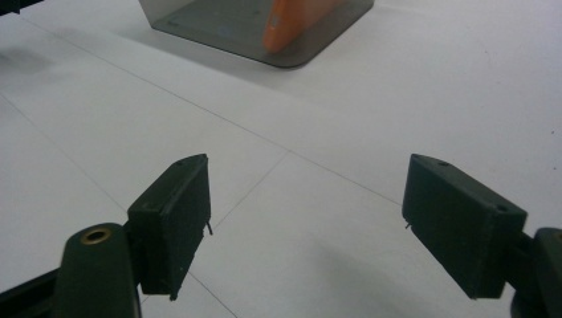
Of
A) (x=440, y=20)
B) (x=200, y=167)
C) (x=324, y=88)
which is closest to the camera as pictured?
(x=200, y=167)

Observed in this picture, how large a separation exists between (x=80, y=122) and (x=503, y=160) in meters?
0.310

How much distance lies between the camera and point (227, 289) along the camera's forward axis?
13.9 cm

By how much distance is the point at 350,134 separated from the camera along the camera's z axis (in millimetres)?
195

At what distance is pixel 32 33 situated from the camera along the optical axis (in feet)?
1.244

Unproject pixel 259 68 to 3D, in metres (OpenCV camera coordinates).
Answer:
(-0.019, -0.082, 0.261)

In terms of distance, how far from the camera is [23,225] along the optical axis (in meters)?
0.178

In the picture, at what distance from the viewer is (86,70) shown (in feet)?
0.979

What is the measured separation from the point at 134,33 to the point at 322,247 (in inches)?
13.41

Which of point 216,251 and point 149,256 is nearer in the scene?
point 149,256

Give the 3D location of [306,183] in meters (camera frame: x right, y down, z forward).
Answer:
(0.016, 0.015, 0.174)

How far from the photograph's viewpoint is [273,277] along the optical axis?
14.0 centimetres

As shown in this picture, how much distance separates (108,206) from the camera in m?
0.182

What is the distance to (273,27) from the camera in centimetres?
23.2

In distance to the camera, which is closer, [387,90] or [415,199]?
[415,199]

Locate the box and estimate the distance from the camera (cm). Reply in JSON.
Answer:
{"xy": [219, 25], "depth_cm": 32.5}

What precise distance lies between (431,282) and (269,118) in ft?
0.471

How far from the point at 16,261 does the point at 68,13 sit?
1.318 ft
